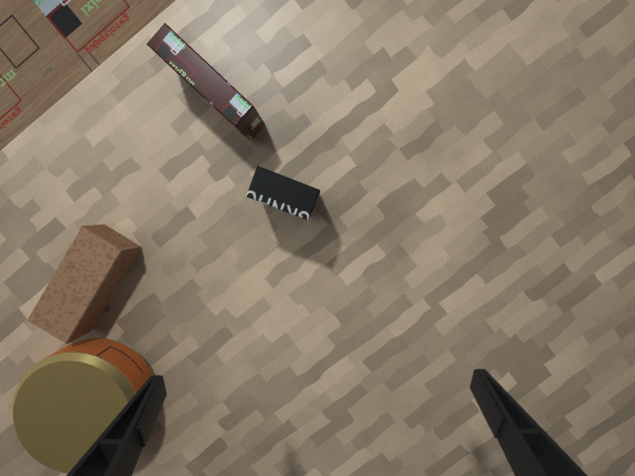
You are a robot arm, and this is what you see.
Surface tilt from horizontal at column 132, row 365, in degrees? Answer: 90 degrees.
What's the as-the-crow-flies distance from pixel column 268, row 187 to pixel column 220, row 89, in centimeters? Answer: 6 cm.
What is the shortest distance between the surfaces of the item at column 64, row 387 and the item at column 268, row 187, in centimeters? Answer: 14 cm.
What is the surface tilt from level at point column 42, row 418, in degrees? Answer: 0 degrees.
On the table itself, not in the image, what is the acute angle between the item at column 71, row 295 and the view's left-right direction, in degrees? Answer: 58 degrees.
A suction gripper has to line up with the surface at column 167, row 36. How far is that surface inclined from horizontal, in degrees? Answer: 0 degrees.
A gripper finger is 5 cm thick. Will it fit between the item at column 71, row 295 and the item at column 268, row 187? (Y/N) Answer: Y.
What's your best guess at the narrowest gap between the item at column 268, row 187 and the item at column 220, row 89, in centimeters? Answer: 3 cm.
